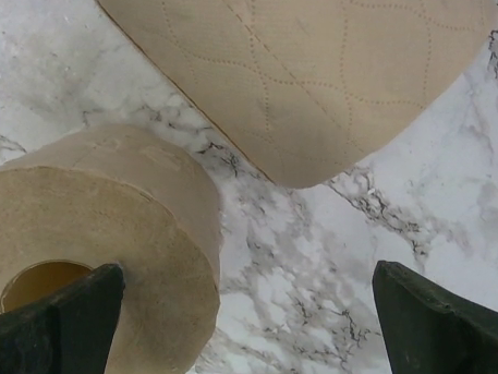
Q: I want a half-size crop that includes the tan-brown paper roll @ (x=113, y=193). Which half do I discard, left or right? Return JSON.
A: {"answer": "right"}
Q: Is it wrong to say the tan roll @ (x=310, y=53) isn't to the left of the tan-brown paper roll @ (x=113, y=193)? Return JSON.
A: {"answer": "no"}
